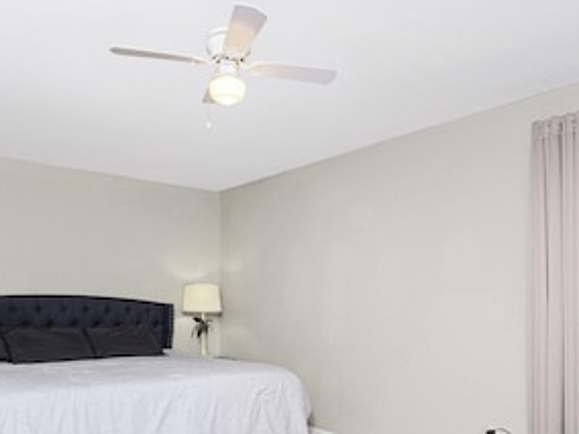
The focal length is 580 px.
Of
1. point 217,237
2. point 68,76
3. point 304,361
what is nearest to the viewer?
point 68,76

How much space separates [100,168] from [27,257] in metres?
1.03

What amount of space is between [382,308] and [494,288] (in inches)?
36.1

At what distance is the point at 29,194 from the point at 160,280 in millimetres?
1464

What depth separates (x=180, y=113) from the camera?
12.7 ft

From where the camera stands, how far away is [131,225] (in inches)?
218

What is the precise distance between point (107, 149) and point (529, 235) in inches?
124

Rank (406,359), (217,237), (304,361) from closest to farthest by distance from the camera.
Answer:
(406,359) → (304,361) → (217,237)

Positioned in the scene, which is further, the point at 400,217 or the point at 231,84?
the point at 400,217

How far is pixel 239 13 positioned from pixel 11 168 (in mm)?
3490

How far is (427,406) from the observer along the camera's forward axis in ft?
13.1

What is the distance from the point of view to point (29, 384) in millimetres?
2898

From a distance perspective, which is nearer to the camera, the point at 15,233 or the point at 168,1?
the point at 168,1

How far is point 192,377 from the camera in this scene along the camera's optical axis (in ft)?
10.8

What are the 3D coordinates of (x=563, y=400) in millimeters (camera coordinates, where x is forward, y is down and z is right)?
(3198, 1020, 1498)

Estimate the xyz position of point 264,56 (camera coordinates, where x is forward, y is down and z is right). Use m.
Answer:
(3.04, -0.78, -0.14)

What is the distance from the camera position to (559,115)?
3.54 metres

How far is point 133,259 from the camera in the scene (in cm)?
551

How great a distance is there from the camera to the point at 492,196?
3.82 metres

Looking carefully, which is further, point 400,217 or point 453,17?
point 400,217

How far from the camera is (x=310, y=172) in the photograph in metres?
5.17

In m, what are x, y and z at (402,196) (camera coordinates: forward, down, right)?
(4.36, -0.12, 0.81)

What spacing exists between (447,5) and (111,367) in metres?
2.82
